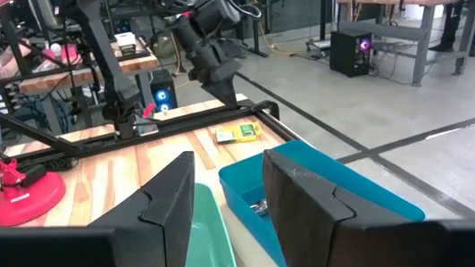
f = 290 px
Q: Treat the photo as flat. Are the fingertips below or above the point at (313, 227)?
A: Above.
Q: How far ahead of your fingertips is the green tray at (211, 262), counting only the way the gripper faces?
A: Approximately 22.3 centimetres.
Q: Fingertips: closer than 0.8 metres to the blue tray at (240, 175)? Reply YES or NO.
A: YES
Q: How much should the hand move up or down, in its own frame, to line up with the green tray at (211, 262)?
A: Down 28.5 centimetres.
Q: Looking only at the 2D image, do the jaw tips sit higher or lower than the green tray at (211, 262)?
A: Higher.
